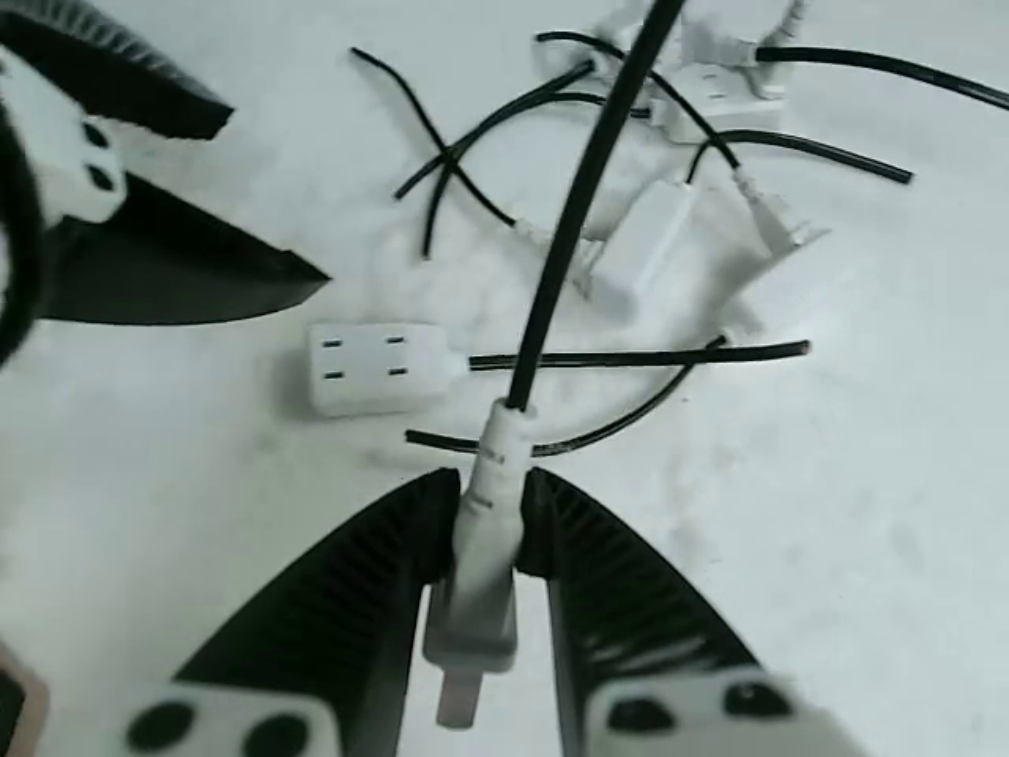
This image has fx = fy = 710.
the plug seen at (x=369, y=369) size along longest axis (millimeters) = 56
the plug seen at (x=369, y=369)_width (millimeters) = 32
